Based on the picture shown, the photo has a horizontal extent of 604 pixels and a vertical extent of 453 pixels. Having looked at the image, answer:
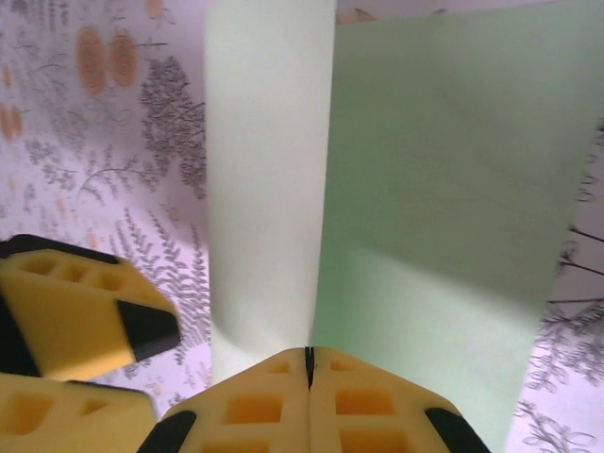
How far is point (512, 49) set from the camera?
0.09 metres

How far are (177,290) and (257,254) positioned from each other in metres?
0.12

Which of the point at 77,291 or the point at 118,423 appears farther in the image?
the point at 77,291

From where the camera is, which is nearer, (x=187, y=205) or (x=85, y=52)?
(x=187, y=205)

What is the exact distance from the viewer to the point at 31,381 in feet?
0.30

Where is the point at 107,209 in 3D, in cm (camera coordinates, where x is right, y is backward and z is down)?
(-13.7, -25.4, -1.2)

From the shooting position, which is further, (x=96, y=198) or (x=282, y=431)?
(x=96, y=198)

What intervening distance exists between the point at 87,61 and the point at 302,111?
19.5 centimetres

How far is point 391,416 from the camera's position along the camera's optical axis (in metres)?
0.06

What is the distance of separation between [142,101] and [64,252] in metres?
0.10

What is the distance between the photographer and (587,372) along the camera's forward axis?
0.09 m

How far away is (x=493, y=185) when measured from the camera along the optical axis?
98 mm

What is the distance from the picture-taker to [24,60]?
296 millimetres

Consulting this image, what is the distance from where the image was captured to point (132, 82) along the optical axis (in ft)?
0.66

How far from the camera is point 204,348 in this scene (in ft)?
0.69

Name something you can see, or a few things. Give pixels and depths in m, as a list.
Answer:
- paper [434, 170]: 0.107 m

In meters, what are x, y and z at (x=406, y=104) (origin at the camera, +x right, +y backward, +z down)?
(0.030, -0.109, -0.036)

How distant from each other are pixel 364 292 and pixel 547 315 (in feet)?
0.18
